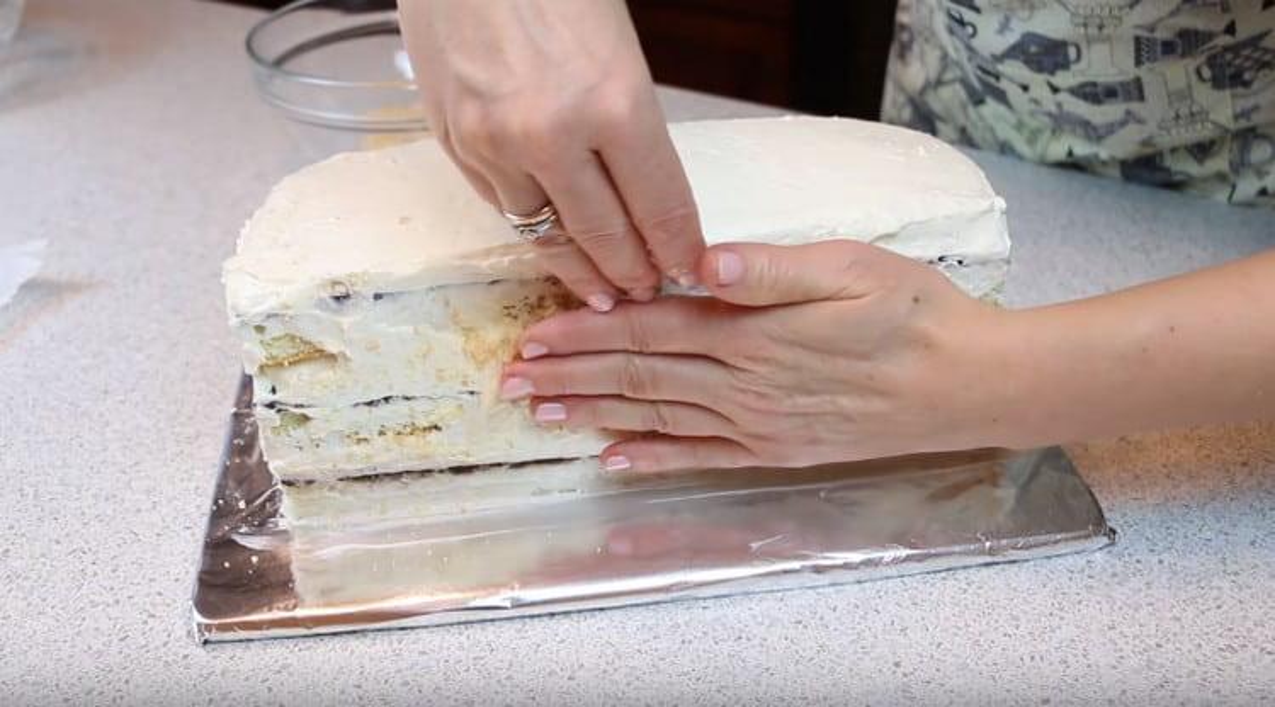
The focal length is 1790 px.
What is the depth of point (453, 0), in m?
0.531
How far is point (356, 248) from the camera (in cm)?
62.0
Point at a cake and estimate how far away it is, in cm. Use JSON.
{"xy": [463, 288], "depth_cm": 62.3}
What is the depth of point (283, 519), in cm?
66.7
